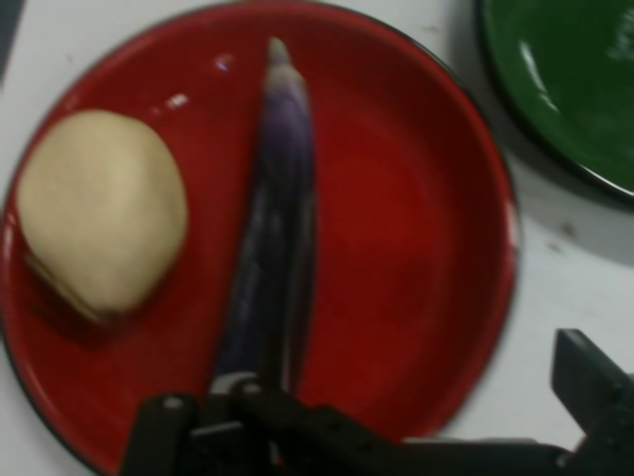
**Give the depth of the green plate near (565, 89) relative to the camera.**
around 12.0 inches

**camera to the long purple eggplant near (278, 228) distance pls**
around 11.0 inches

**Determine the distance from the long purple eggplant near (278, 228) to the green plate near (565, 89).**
around 6.3 inches

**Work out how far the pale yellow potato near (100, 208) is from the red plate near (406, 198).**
around 5.7 inches

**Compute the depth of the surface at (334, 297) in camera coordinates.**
around 11.5 inches

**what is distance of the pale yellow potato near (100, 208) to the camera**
around 10.5 inches

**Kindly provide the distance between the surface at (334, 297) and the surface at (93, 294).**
around 4.4 inches

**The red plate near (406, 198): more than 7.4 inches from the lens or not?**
yes

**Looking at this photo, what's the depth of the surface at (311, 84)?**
around 12.6 inches

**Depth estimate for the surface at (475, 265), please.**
around 10.8 inches

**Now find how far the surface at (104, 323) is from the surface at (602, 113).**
around 10.4 inches

